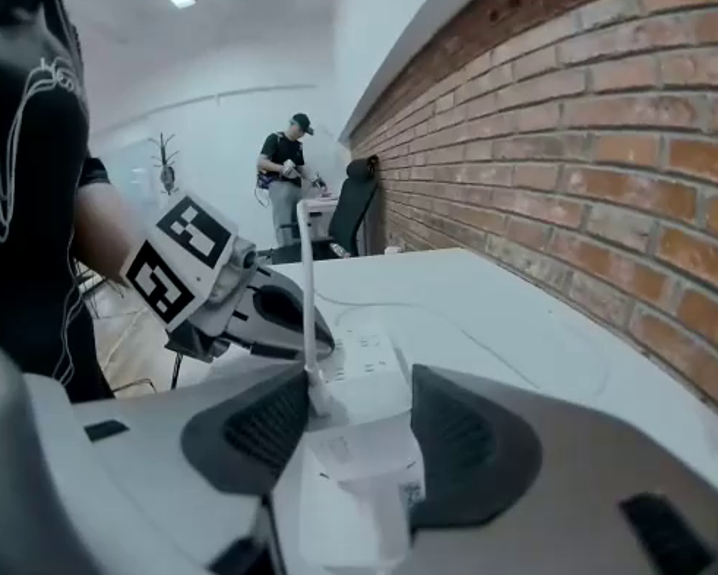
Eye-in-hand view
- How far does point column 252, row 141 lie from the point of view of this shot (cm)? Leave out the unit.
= 204.8
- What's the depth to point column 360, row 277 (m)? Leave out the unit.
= 0.483
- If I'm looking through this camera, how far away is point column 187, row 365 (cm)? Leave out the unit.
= 25.5
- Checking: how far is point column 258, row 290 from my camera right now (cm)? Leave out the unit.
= 21.1
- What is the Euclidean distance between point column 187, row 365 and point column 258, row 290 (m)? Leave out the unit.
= 0.176
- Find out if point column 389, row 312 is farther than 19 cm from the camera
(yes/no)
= yes
